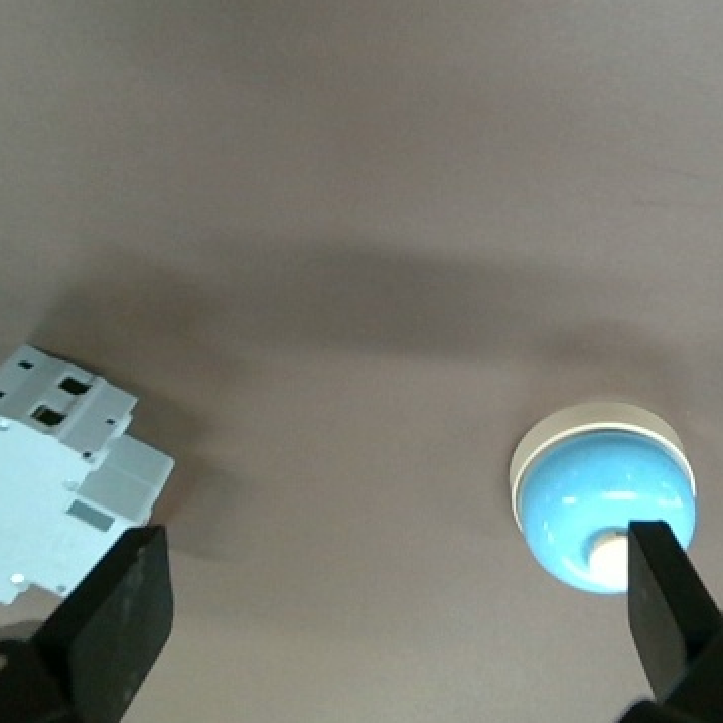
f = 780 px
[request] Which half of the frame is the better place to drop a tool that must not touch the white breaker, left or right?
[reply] right
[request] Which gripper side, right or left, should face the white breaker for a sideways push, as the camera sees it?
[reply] left
